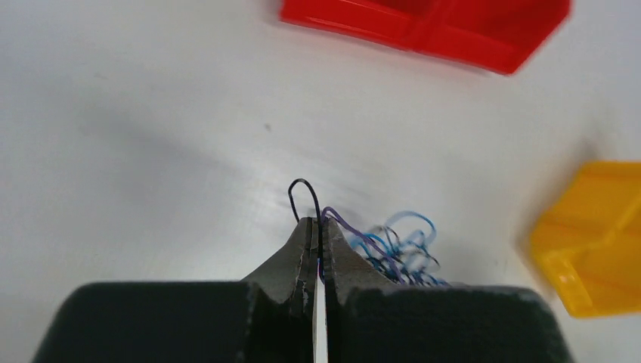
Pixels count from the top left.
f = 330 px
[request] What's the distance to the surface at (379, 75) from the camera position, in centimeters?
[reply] Roughly 30.2 cm.
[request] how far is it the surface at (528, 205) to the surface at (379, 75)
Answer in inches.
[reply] Straight line: 9.6 in.
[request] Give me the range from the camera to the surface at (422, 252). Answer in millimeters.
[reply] Its depth is about 337 mm.
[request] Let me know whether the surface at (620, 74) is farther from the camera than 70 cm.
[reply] No.
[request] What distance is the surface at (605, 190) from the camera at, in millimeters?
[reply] Maybe 370 mm.
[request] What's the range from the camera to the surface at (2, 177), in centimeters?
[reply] 21.3 cm.
